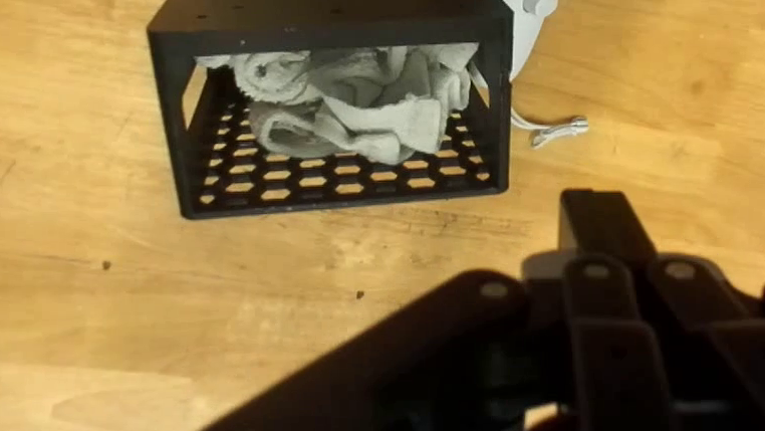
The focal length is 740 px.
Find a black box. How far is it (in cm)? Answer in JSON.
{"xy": [376, 0], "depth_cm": 30.2}
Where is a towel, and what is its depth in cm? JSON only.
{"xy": [345, 100], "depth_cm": 30.4}
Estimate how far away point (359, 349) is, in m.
0.105
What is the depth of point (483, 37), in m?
0.280
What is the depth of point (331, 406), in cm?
9.3
